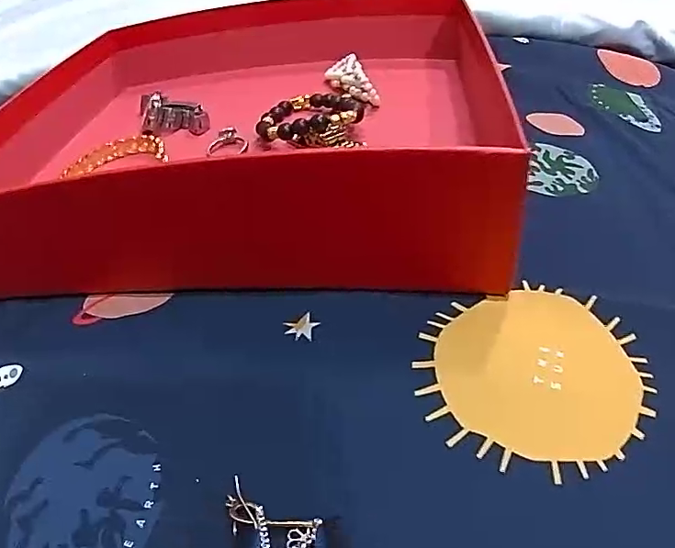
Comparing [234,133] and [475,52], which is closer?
[475,52]

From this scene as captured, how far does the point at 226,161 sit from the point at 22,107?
200mm

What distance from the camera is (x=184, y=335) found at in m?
0.17

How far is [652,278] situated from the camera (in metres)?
0.18

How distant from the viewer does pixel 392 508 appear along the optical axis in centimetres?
12.4

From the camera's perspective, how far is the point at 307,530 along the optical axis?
12.2 centimetres

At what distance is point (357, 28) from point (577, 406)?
11.31 inches

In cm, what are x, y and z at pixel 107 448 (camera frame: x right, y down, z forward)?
(-6.4, 4.7, 14.5)

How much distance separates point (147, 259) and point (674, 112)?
30.8cm

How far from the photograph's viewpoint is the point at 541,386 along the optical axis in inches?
5.81

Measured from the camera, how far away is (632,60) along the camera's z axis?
0.35 meters

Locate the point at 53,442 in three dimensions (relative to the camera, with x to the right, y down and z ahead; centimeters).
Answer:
(-8.4, 4.7, 14.8)

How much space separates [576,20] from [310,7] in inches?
7.41

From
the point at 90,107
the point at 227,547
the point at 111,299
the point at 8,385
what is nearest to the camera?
the point at 227,547

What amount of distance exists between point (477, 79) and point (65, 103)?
0.779 feet

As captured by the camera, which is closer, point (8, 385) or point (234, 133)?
point (8, 385)

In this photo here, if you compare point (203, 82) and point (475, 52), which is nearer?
point (475, 52)

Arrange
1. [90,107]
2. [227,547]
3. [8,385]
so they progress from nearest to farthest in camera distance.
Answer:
[227,547], [8,385], [90,107]

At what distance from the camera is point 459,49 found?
1.098 feet

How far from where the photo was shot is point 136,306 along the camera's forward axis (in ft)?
0.62

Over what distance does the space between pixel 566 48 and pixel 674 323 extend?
0.878 feet

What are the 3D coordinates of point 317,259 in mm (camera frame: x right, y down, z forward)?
(-6, -5, 174)

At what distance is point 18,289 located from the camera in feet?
0.65
